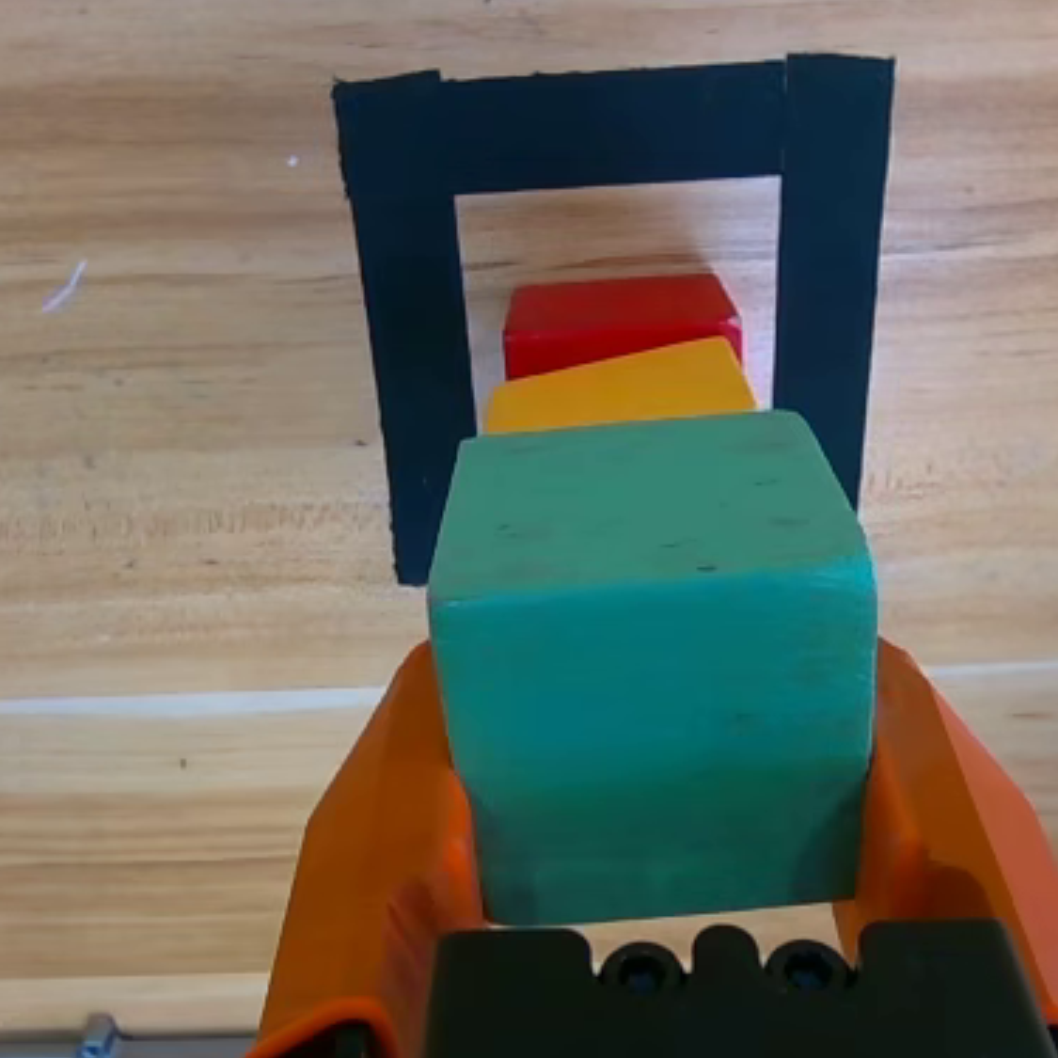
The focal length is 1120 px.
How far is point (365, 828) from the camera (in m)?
0.10
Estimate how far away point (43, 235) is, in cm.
21.4
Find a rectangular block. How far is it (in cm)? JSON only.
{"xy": [624, 323], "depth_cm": 18.9}
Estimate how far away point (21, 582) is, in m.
0.25
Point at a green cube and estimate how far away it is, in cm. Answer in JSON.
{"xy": [647, 664], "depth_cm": 10.6}
